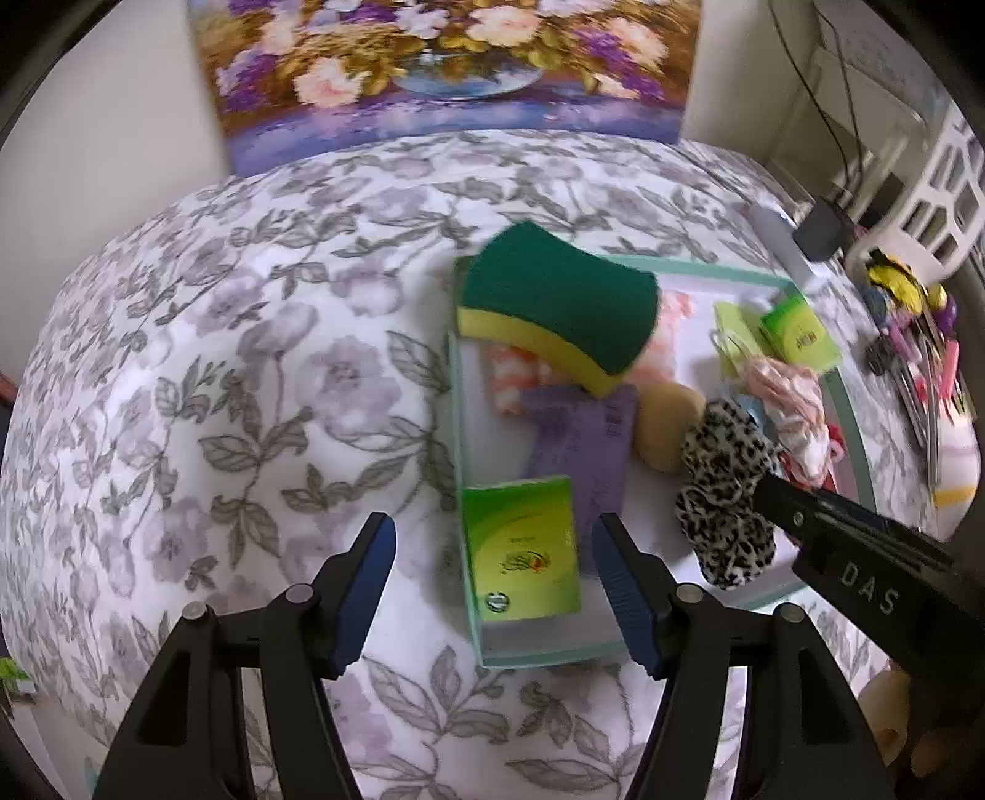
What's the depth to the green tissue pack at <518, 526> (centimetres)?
15.4

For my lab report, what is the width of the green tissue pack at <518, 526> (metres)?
0.046

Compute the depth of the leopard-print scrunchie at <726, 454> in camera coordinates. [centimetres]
15.1

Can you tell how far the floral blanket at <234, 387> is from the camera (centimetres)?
22.3

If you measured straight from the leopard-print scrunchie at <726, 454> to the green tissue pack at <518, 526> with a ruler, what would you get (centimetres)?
10.3

